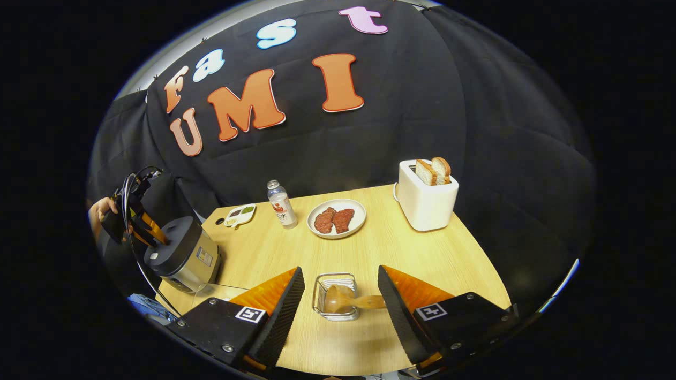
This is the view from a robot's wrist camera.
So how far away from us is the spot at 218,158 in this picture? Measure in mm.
about 698 mm
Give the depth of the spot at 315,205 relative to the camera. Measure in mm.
about 703 mm
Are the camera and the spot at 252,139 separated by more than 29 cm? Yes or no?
yes
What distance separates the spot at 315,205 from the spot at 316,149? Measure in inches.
about 10.4 in
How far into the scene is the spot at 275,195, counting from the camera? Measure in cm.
about 52.3 cm
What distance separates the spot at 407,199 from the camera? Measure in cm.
about 48.5 cm
